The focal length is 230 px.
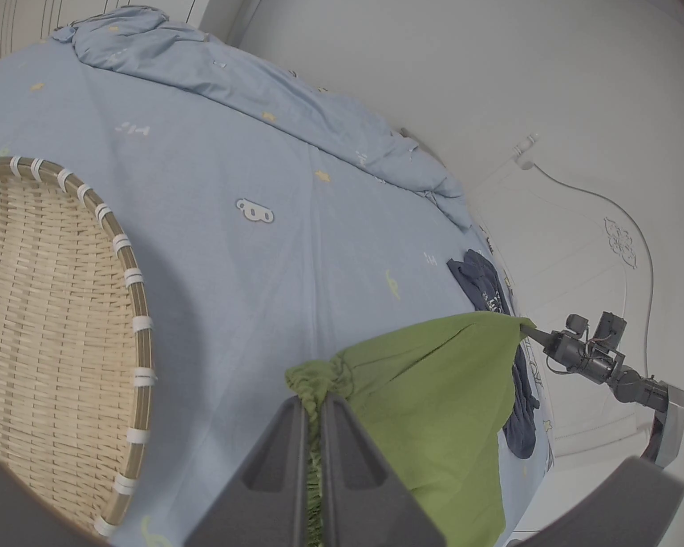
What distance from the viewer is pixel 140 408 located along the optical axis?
0.071 m

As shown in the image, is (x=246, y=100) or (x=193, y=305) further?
(x=246, y=100)

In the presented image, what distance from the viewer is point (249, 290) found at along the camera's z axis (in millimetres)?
218

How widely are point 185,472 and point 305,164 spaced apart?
461 mm

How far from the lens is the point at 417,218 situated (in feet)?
2.006

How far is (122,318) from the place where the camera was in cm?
11.5

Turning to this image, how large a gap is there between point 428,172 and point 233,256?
0.716 meters

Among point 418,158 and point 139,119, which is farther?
point 418,158

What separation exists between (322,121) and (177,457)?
2.051 ft

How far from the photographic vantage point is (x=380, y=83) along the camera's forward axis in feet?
3.806

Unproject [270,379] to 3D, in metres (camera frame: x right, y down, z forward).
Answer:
(-0.063, 0.095, 0.188)

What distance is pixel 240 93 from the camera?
1.221 feet

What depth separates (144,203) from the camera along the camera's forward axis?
18.4 cm

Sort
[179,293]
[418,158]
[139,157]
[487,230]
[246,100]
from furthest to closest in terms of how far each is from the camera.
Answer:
[487,230] > [418,158] > [246,100] > [139,157] > [179,293]

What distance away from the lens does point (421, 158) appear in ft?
2.364

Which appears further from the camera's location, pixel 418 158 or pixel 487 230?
pixel 487 230

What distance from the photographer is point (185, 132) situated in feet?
0.871

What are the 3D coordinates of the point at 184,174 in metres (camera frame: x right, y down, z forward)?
(-0.190, -0.126, 0.233)

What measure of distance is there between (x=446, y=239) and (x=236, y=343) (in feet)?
2.192

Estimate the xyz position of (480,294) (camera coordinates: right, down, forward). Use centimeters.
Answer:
(39.2, 5.5, 60.4)

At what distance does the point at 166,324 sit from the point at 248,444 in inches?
4.72

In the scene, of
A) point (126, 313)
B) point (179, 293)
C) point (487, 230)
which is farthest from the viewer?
point (487, 230)

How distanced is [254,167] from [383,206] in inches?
11.66
